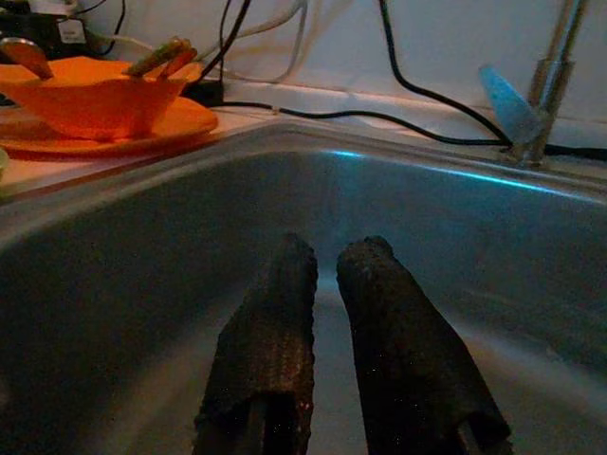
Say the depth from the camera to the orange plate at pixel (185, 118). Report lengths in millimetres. 399 millimetres
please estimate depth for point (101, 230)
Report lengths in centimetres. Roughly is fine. 26 centimetres
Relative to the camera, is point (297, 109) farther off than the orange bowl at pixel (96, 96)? yes
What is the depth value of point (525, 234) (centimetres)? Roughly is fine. 32 centimetres
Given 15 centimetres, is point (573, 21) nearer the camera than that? no
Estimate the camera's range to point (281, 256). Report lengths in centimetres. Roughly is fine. 9 centimetres
